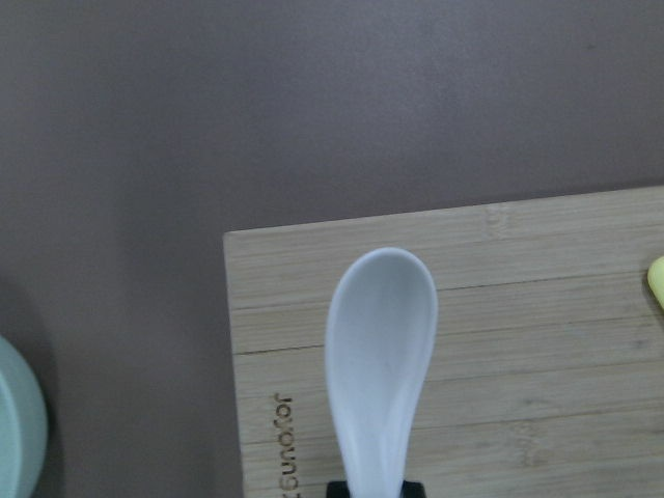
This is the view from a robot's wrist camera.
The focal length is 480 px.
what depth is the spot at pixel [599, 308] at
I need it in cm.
24.1 centimetres
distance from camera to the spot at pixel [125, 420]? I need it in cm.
26.2 centimetres
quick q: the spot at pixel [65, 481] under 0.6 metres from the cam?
yes
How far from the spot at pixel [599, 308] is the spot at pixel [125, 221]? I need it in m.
0.258 metres
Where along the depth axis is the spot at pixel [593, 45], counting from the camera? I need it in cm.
27.1 centimetres
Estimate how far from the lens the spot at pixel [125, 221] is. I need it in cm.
27.3 centimetres
